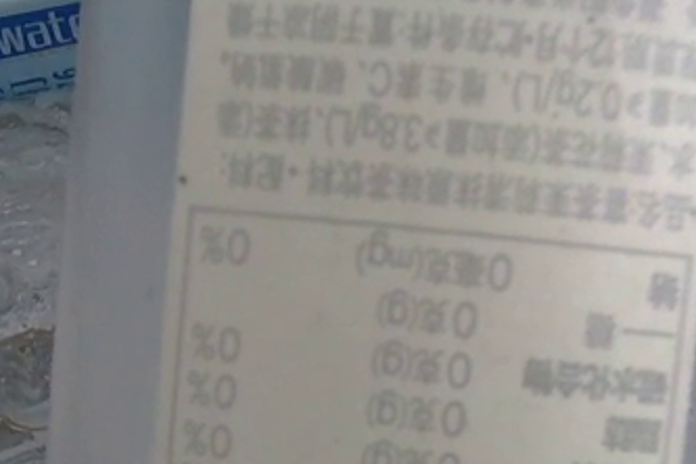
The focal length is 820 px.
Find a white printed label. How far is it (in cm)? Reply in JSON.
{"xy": [460, 36], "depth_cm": 5.0}
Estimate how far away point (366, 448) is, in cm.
5.0
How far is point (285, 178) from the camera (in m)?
0.051
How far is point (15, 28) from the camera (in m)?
0.259
